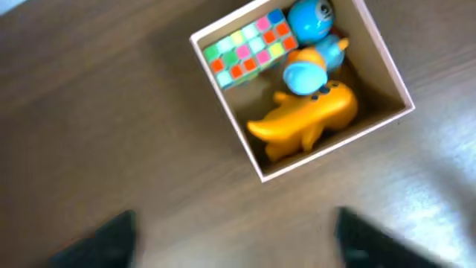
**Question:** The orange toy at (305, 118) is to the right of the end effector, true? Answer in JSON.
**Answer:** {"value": true}

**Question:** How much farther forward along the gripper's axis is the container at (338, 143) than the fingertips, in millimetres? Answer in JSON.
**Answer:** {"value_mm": 167}

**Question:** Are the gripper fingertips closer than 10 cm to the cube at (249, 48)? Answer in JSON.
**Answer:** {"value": false}

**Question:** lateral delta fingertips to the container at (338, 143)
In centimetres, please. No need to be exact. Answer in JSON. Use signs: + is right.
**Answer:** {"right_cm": 11}

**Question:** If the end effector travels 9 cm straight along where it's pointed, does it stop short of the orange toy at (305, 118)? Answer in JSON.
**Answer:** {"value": true}

